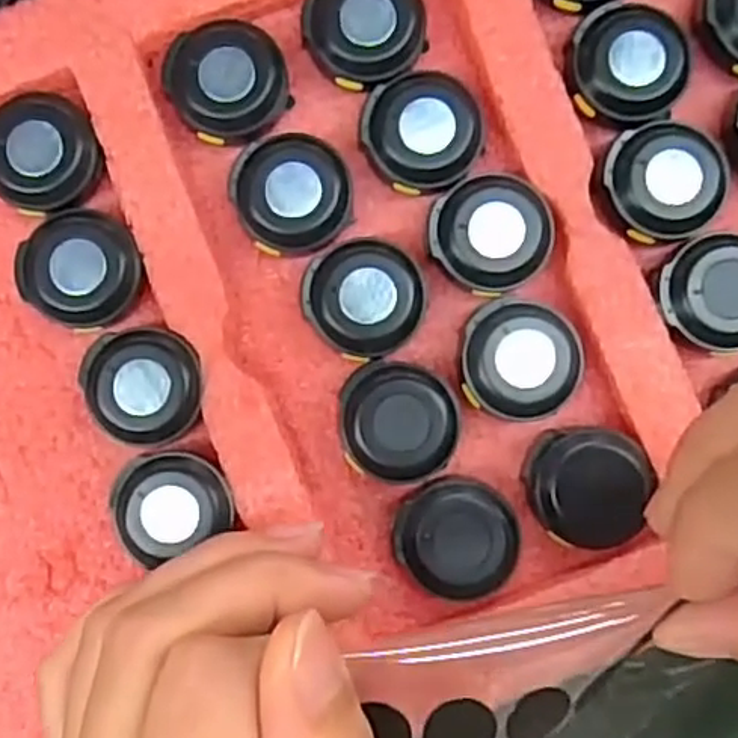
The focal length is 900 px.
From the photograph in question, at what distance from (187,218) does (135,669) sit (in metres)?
0.110

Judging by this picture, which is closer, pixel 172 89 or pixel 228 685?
pixel 228 685

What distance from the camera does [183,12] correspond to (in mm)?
221

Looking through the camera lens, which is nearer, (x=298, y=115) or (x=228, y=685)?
(x=228, y=685)

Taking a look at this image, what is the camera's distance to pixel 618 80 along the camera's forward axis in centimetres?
22.7

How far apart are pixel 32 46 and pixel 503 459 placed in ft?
0.520

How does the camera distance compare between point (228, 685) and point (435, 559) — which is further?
point (435, 559)

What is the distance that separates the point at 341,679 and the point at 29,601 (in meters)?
0.105

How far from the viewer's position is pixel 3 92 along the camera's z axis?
21.8cm

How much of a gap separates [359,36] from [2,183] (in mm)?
97

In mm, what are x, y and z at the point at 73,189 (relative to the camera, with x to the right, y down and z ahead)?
(-75, -45, 220)

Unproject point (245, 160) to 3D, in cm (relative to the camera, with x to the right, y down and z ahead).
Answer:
(-3.1, -5.2, 22.2)

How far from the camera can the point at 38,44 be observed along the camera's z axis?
0.218 metres

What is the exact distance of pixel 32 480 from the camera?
0.740 ft

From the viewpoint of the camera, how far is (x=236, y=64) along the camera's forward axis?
0.220m

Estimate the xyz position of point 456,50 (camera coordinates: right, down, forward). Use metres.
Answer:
(0.023, -0.084, 0.237)

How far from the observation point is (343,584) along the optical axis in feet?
0.601

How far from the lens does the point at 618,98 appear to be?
0.228m

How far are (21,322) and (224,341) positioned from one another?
0.180 feet

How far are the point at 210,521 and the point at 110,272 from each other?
0.217 ft

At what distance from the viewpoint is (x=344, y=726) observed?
155 millimetres
